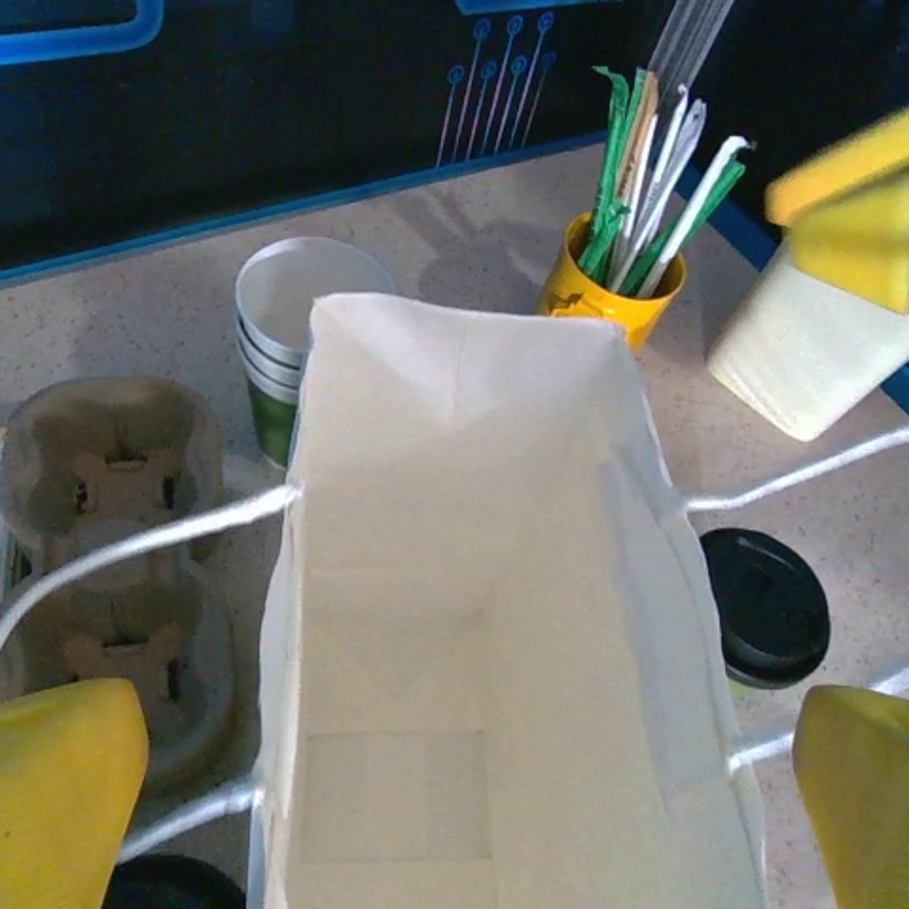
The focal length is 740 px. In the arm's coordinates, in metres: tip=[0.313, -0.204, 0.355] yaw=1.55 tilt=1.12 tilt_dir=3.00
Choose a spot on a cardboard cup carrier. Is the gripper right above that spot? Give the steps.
Cardboard cup carrier: pixel (124, 614)
Where the gripper would land: below the picture
Gap right in the picture ≈ -0.107 m
Gap up in the picture ≈ 0.122 m
Picture right, in the arm's axes = (cos(yaw), sin(yaw)) = (cos(1.55), sin(1.55)) = (0.021, 1.000)
Picture up, in the arm's axes = (-sin(yaw), cos(yaw)) = (-1.000, 0.021)
Move = gap right × picture right + gap up × picture up = -0.107 × (0.021, 1.000) + 0.122 × (-1.000, 0.021) = (-0.124, -0.104) m
Target = tip + move = (0.313, -0.204) + (-0.124, -0.104) = (0.189, -0.308) m
Length of the move = √((-0.124)² + (-0.104)²) = 0.162 m
Lined up (within 0.02 m)? 0.162 ≥ 0.02, so no
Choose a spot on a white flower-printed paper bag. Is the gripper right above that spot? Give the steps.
White flower-printed paper bag: pixel (485, 627)
Where the gripper would land: below the picture
Gap right in the picture ≈ 0.092 m
Gap up in the picture ≈ 0.155 m
Picture right, in the arm's axes = (cos(yaw), sin(yaw)) = (cos(1.55), sin(1.55)) = (0.021, 1.000)
Picture up, in the arm's axes = (-sin(yaw), cos(yaw)) = (-1.000, 0.021)
Move = gap right × picture right + gap up × picture up = 0.092 × (0.021, 1.000) + 0.155 × (-1.000, 0.021) = (-0.153, 0.095) m
Target = tip + move = (0.313, -0.204) + (-0.153, 0.095) = (0.160, -0.109) m
Length of the move = √((-0.153)² + 0.095²) = 0.180 m
Lined up (within 0.02 m)? 0.180 ≥ 0.02, so no
